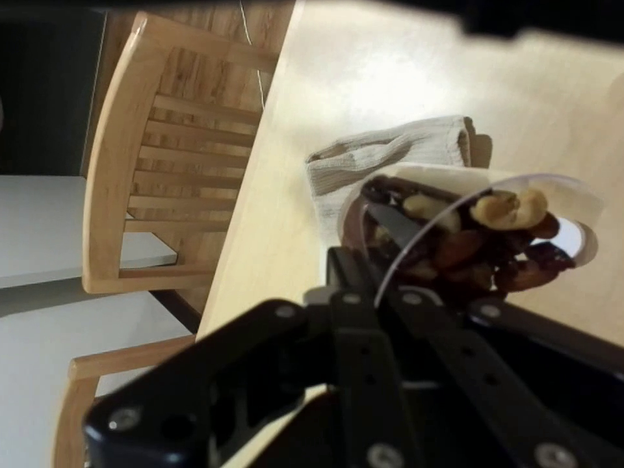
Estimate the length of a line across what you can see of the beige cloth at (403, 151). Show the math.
Physical span: about 18.8 cm
Edge pixels: (314, 204), (462, 117)
Apparent span = sqrt((462 - 314)^2 + (204 - 117)^2) = 172 px
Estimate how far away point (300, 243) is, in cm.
63.2
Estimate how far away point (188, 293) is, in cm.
219.6
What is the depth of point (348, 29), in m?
0.56
